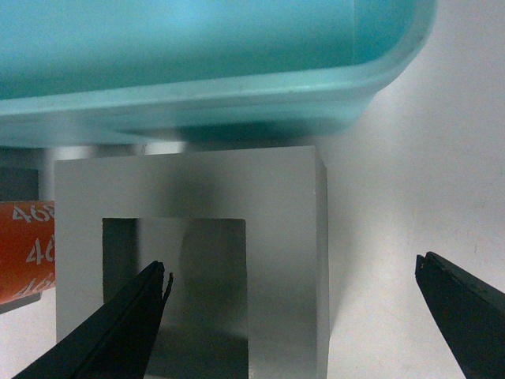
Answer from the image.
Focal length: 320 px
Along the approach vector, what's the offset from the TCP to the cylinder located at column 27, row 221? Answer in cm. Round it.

about 4cm

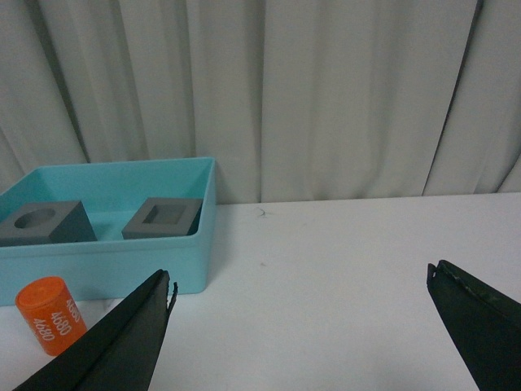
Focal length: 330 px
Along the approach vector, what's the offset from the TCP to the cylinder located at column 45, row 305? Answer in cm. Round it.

about 15cm

